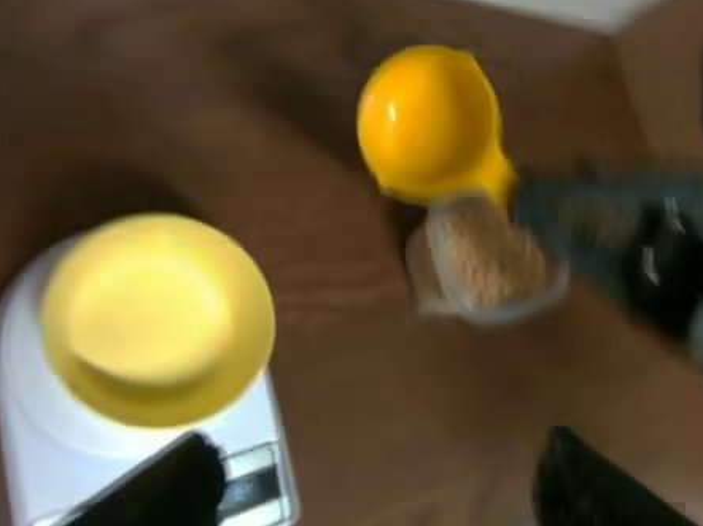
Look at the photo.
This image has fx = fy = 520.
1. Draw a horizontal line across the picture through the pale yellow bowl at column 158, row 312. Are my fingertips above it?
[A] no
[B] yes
[A]
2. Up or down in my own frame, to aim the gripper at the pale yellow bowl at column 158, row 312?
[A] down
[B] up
[A]
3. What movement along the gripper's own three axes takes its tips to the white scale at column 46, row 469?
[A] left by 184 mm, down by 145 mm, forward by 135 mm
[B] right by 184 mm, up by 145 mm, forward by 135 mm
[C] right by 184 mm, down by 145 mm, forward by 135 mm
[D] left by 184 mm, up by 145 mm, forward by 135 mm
[A]
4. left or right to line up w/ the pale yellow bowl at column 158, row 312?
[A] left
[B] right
[A]
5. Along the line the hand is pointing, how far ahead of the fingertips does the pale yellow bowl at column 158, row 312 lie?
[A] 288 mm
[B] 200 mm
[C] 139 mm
[B]
